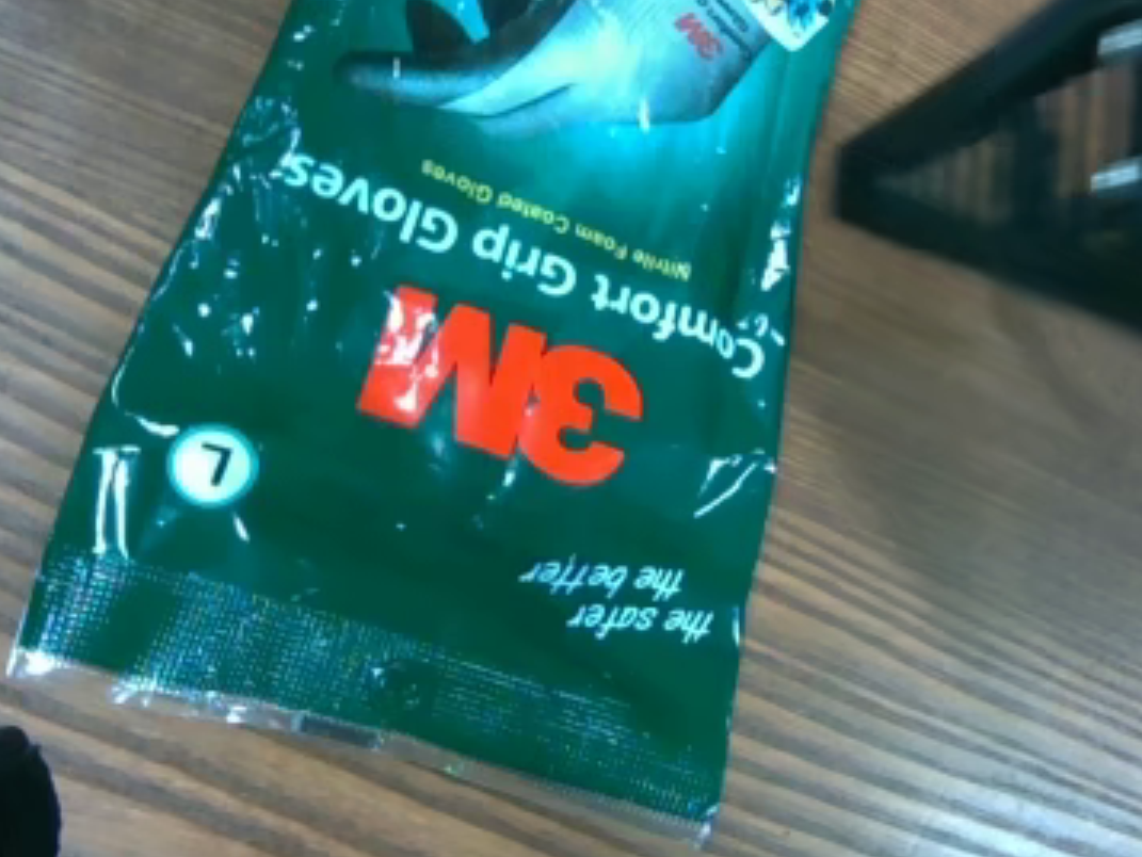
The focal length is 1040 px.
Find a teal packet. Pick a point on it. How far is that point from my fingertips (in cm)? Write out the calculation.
Where the fingertips would meet: pixel (627, 785), depth: about 9.5 cm
Teal packet: pixel (420, 497), depth: about 21.0 cm
Ahead = object depth - fingertip depth = 21.0 - 9.5 = 11.5 cm
Right of the fingertips: about -4.3 cm
Down from the fingertips: about -1.8 cm
Straight-line distance = sqrt(ahead^2 + right^2 + down^2) = sqrt(11.5^2 + (-4.3)^2 + (-1.8)^2) = 12.4 cm
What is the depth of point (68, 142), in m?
0.21
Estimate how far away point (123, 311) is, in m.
0.21
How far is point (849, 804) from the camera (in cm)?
24.6
